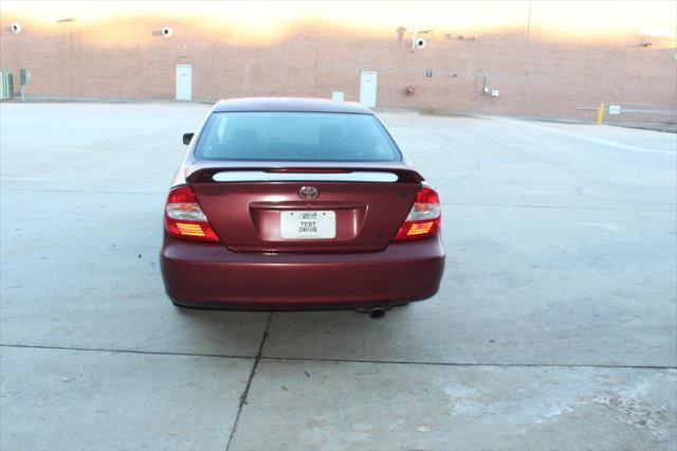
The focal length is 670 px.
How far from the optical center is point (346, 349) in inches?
163

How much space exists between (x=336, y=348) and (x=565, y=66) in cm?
3894

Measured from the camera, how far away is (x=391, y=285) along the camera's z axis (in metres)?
3.77

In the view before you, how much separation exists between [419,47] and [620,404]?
123ft

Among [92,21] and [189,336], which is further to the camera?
[92,21]

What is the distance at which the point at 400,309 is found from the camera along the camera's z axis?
4.88 metres

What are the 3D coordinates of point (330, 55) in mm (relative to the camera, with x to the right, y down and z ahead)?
(-468, -10015, 39438)

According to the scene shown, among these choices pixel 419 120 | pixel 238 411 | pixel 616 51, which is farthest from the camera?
pixel 616 51

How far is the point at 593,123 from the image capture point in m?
38.1

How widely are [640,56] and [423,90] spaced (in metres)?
12.8

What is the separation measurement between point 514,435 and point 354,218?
1.39m

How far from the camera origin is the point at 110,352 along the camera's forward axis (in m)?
3.98

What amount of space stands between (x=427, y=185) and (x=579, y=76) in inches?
1535

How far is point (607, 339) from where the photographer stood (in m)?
4.41

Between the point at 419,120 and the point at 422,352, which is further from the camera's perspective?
the point at 419,120

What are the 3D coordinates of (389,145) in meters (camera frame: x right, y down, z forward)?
(0.35, -0.55, 4.61)

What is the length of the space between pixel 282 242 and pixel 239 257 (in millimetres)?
249

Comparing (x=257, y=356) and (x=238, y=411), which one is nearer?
(x=238, y=411)

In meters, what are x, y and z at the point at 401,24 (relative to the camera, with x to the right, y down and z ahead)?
(3.65, -11.63, 38.78)

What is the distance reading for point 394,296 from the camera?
3789mm

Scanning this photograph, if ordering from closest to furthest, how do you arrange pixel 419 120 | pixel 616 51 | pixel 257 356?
pixel 257 356 → pixel 419 120 → pixel 616 51

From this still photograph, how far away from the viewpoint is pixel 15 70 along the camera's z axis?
40125mm

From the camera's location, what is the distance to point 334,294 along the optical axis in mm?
3689
